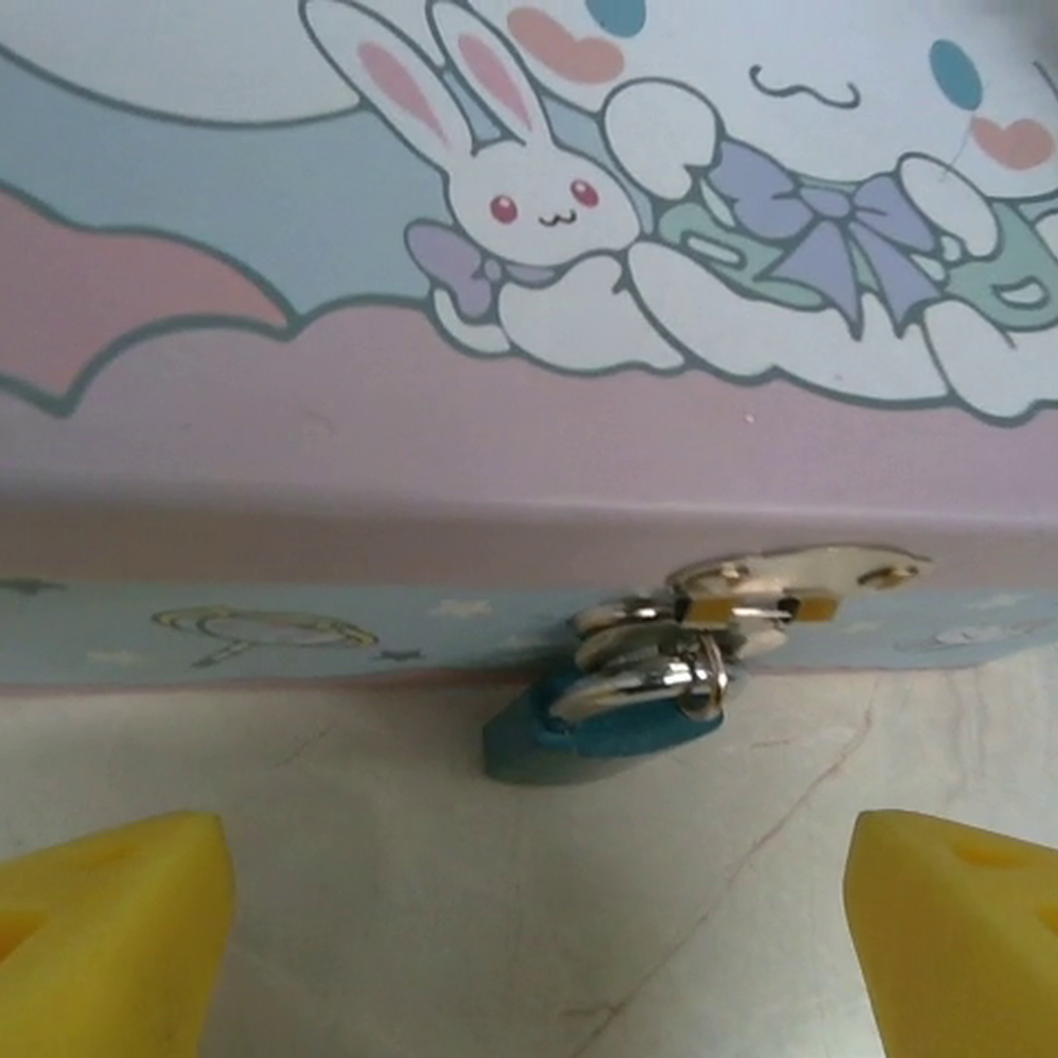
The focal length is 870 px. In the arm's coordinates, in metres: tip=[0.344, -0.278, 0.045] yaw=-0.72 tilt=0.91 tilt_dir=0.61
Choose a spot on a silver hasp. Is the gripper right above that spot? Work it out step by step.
Silver hasp: pixel (792, 587)
Where the gripper would land: (482, 870)
Offset right in the picture ≈ 0.012 m
Offset up in the picture ≈ 0.020 m
Picture right, in the arm's axes = (cos(yaw), sin(yaw)) = (cos(-0.72), sin(-0.72)) = (0.752, -0.659)
Picture up, in the arm's axes = (-sin(yaw), cos(yaw)) = (0.659, 0.752)
Move = offset right * picture right + offset up * picture up = 0.012 * (0.752, -0.659) + 0.020 * (0.659, 0.752) = (0.022, 0.007) m
Target = tip + move = (0.344, -0.278) + (0.022, 0.007) = (0.366, -0.271) m
Length of the move = sqrt(0.022^2 + 0.007^2) = 0.023 m
Lined up (within 0.02 m)? 0.023 >= 0.02, so no
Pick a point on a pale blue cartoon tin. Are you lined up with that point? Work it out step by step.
Pale blue cartoon tin: pixel (501, 331)
Where the gripper would land: (482, 870)
Offset right in the picture ≈ -0.018 m (as if seen from straight overhead; perspective puts the point's pixel right of the landing spot)
Offset up in the picture ≈ 0.028 m
Picture right, in the arm's axes = (cos(yaw), sin(yaw)) = (cos(-0.72), sin(-0.72)) = (0.752, -0.659)
Picture up, in the arm's axes = (-sin(yaw), cos(yaw)) = (0.659, 0.752)
Move = offset right * picture right + offset up * picture up = -0.018 * (0.752, -0.659) + 0.028 * (0.659, 0.752) = (0.005, 0.033) m
Target = tip + move = (0.344, -0.278) + (0.005, 0.033) = (0.349, -0.245) m
Length of the move = sqrt(0.005^2 + 0.033^2) = 0.033 m
Lined up (within 0.02 m)? 0.033 >= 0.02, so no
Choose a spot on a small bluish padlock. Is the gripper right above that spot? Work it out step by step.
Small bluish padlock: pixel (600, 732)
Where the gripper would land: (482, 870)
Offset right in the picture ≈ 0.005 m
Offset up in the picture ≈ 0.012 m
Picture right, in the arm's axes = (cos(yaw), sin(yaw)) = (cos(-0.72), sin(-0.72)) = (0.752, -0.659)
Picture up, in the arm's axes = (-sin(yaw), cos(yaw)) = (0.659, 0.752)
Move = offset right * picture right + offset up * picture up = 0.005 * (0.752, -0.659) + 0.012 * (0.659, 0.752) = (0.012, 0.006) m
Target = tip + move = (0.344, -0.278) + (0.012, 0.006) = (0.356, -0.272) m
Length of the move = sqrt(0.012^2 + 0.006^2) = 0.013 m
Lined up (within 0.02 m)? 0.013 < 0.02, so yes
